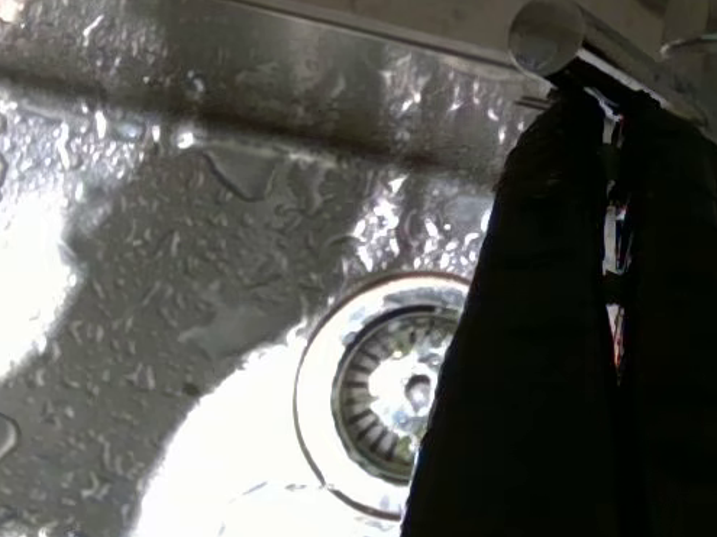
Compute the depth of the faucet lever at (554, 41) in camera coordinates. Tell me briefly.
From the viewpoint of this photo, the faucet lever at (554, 41) is 12.1 centimetres away.
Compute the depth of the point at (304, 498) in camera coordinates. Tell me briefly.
From the viewpoint of this photo, the point at (304, 498) is 44.2 centimetres away.
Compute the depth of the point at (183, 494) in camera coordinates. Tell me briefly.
From the viewpoint of this photo, the point at (183, 494) is 43.6 centimetres away.
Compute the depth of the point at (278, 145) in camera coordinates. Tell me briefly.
From the viewpoint of this photo, the point at (278, 145) is 42.5 centimetres away.
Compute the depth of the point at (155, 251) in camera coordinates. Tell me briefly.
From the viewpoint of this photo, the point at (155, 251) is 42.6 centimetres away.
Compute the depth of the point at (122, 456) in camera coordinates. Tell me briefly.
From the viewpoint of this photo, the point at (122, 456) is 43.2 centimetres away.
